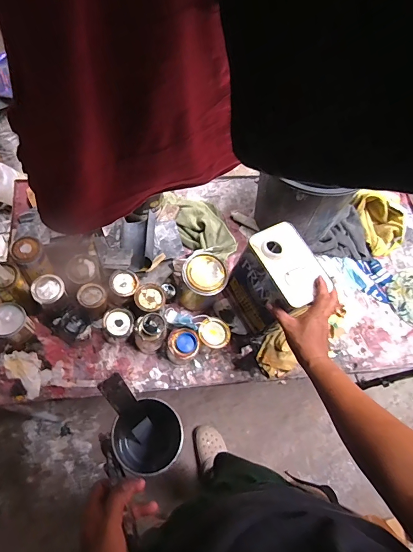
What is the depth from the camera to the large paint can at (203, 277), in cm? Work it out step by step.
Edge pixels: (202, 250), (202, 312)
True size across the view ≈ 14.8 cm
Apparent size = 312 - 250 = 62 px
Focal length ≈ 340 px
Distance from the camera = focal length × true size / apparent size = 340 × 14.8 / 62 = 81.2 cm
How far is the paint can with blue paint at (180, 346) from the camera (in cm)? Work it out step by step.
Edge pixels: (182, 327), (182, 364)
True size across the view ≈ 8.5 cm
Apparent size = 364 - 327 = 37 px
Distance from the camera = focal length × true size / apparent size = 340 × 8.5 / 37 = 78.1 cm
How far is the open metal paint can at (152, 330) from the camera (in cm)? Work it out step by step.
Edge pixels: (150, 313), (150, 354)
True size across the view ≈ 9.5 cm
Apparent size = 354 - 313 = 41 px
Distance from the camera = focal length × true size / apparent size = 340 × 9.5 / 41 = 78.8 cm
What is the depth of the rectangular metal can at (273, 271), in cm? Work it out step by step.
Edge pixels: (231, 300), (311, 251)
True size across the view ≈ 21.1 cm
Apparent size = √((311 - 231)² + (300 - 251)²) = 94 px
Distance from the camera = focal length × true size / apparent size = 340 × 21.1 / 94 = 76.3 cm
